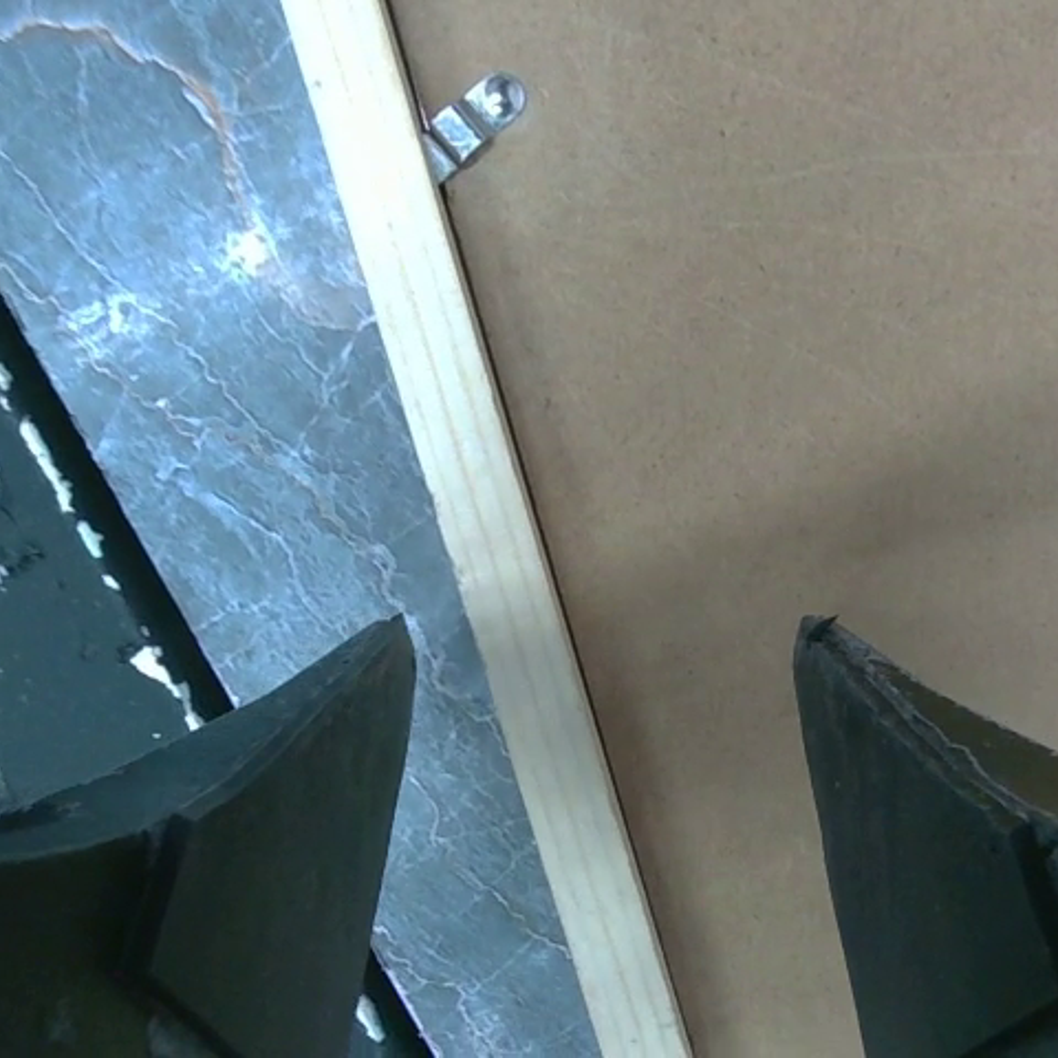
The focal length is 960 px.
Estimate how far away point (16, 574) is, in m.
0.17
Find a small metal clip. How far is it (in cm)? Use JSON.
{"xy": [463, 126], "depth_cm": 15.3}
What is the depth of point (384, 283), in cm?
15.0
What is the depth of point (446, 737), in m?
0.18
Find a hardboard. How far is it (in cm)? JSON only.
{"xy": [1017, 309], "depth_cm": 17.0}
